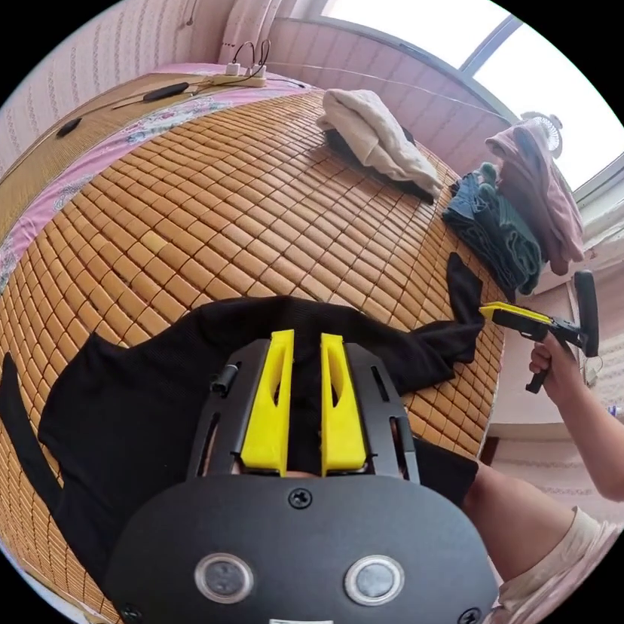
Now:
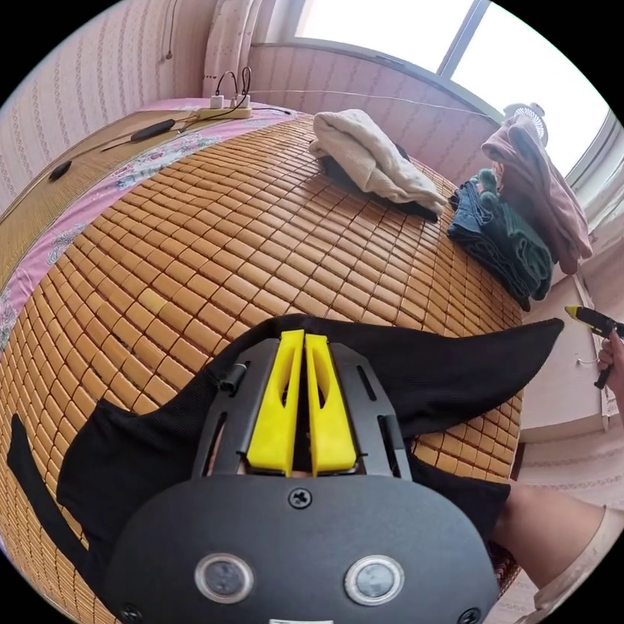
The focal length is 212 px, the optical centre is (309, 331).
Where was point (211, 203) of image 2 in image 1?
[217, 161]
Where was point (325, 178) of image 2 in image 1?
[328, 150]
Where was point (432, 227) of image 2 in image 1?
[427, 208]
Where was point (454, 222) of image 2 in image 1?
[449, 207]
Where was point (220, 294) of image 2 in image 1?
[217, 239]
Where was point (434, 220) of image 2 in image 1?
[430, 202]
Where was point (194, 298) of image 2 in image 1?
[192, 241]
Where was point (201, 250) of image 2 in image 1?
[204, 201]
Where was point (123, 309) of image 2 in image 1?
[125, 248]
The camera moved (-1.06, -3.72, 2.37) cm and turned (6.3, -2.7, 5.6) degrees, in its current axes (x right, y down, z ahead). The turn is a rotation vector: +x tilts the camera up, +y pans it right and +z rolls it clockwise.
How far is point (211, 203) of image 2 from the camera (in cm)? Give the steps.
Same point in image 1: (217, 161)
Lens distortion: too large to triangulate
Depth by eye ≈ 31.6 cm
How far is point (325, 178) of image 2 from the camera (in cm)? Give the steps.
Same point in image 1: (328, 150)
Lens distortion: too large to triangulate
Depth by eye ≈ 40.5 cm
